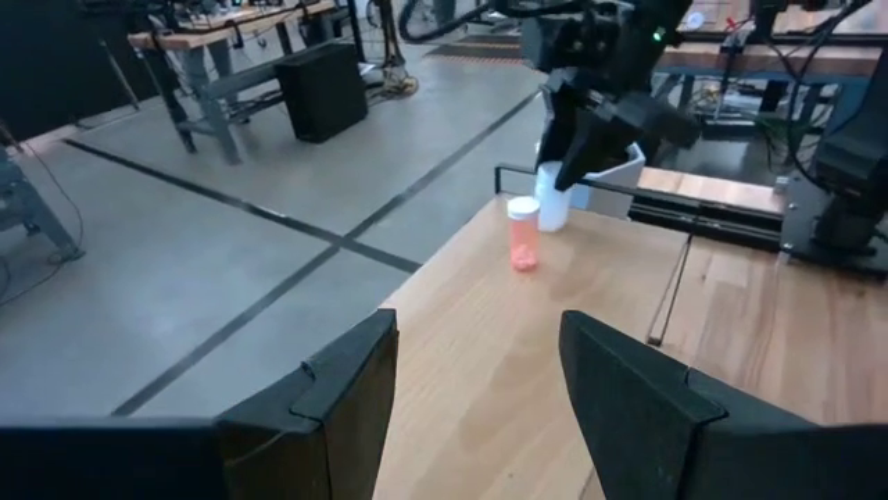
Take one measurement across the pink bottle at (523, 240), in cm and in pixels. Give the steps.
Real span ≈ 6.5 cm
Opposite edges: (523, 197), (523, 271)
Apparent span = 271 − 197 = 74 px
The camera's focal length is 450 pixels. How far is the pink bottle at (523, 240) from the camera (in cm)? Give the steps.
Distance = focal length × real span ÷ apparent span = 450 × 6.5 ÷ 74 = 39.5 cm
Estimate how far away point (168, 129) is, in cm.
381.1
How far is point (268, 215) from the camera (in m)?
2.533
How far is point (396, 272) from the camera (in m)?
1.996
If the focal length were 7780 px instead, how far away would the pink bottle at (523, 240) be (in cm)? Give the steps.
Distance = focal length × real span ÷ apparent span = 7780 × 6.5 ÷ 74 = 683.4 cm
